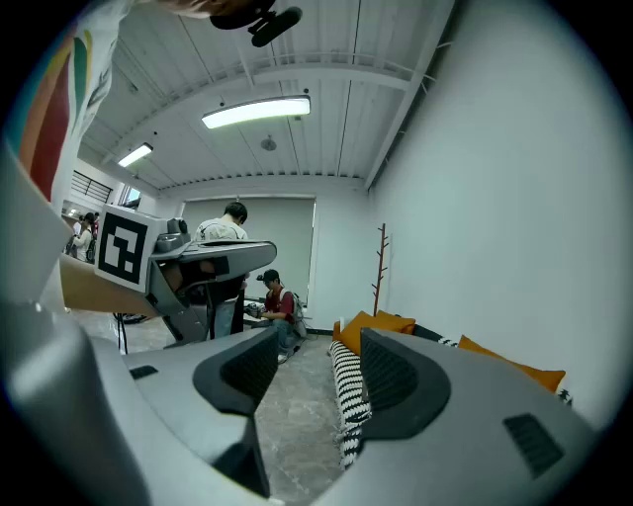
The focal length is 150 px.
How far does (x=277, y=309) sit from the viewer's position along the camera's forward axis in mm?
1836

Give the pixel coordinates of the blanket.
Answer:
(349,395)

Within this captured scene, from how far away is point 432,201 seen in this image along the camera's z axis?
106.6 centimetres

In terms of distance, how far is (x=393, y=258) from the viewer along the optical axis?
178.9 cm

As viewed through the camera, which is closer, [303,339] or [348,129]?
[348,129]

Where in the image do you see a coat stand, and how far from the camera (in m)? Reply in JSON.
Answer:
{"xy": [381, 266], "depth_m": 1.741}

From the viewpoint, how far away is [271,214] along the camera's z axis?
289.6cm

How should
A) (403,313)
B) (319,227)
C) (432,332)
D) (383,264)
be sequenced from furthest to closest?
(319,227), (383,264), (403,313), (432,332)

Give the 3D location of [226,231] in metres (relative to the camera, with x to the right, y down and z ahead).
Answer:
(-0.735, -0.161, 1.092)

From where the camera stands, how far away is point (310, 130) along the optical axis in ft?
5.766

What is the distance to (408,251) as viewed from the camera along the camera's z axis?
1437 mm

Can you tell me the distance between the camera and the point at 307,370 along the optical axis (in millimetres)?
1391

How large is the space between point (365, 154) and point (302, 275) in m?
2.349

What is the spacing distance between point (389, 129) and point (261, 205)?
102.01 inches

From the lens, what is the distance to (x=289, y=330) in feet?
5.783

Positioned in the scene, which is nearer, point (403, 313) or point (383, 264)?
point (403, 313)

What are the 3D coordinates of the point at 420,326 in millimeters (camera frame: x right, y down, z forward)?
(852, 624, 1027)

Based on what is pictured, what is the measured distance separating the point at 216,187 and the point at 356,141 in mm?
3065

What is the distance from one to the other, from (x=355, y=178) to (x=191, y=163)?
3386 millimetres
